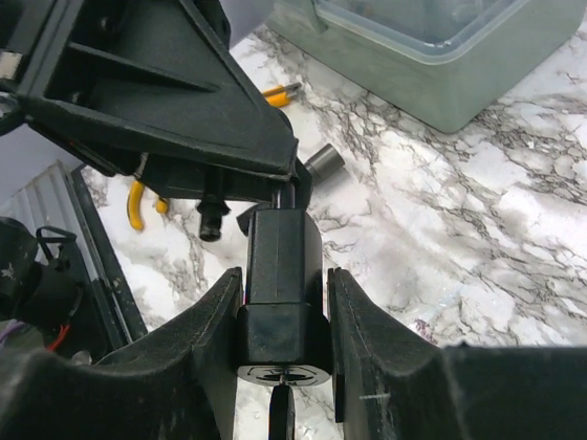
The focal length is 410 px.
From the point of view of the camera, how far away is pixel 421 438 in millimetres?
47

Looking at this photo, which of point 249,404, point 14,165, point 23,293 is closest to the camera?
point 249,404

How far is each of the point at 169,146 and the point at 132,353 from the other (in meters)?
0.075

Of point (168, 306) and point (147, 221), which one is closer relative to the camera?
point (168, 306)

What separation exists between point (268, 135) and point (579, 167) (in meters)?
0.327

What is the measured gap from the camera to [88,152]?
16.3 cm

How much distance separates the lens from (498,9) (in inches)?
12.13

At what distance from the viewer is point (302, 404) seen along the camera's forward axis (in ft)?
1.081

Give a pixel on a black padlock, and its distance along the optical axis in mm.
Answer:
(281, 333), 110 mm

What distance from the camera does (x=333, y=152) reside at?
0.414 meters

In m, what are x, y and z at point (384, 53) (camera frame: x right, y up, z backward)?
(0.082, 0.149, -0.367)

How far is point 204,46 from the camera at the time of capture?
143mm

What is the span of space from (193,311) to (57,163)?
684mm

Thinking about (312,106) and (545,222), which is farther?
(312,106)

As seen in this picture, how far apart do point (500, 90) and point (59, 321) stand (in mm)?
526

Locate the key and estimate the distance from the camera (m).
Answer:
(282, 433), 0.112 m

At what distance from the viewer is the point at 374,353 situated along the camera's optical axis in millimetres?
74

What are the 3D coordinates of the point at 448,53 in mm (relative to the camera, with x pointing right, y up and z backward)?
(118, 127, -309)

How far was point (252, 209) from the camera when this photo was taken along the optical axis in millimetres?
428
